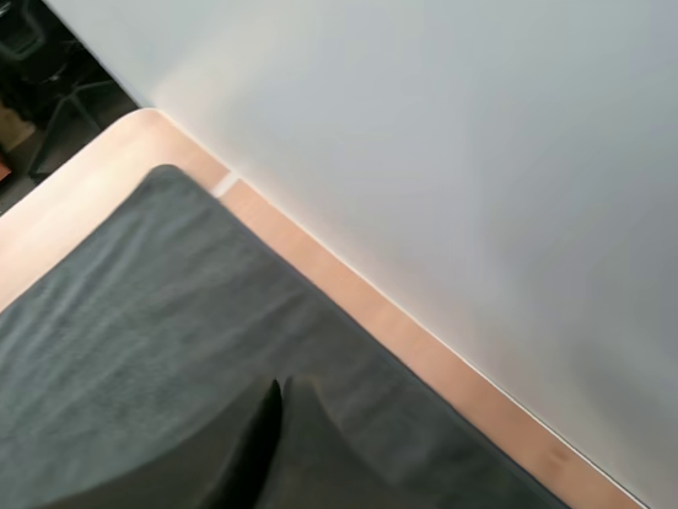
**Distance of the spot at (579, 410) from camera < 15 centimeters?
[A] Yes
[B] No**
B

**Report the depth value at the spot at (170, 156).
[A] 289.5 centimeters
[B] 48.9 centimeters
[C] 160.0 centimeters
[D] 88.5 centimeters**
B

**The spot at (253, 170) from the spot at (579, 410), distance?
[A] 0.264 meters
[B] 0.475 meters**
A

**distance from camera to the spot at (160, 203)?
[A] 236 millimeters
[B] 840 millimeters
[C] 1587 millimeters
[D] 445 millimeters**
D

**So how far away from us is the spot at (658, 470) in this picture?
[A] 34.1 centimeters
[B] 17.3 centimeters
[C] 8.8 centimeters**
B

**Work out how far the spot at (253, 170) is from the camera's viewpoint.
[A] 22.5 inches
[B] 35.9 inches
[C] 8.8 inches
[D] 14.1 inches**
D

